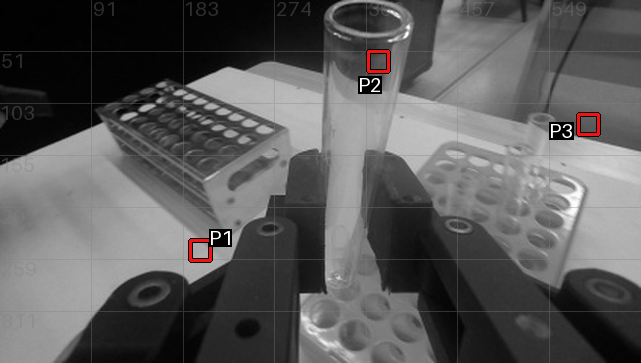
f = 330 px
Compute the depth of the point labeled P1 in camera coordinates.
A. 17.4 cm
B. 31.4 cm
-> B
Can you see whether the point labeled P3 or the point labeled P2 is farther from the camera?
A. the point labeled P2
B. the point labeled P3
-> B
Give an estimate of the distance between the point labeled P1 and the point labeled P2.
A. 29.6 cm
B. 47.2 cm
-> A
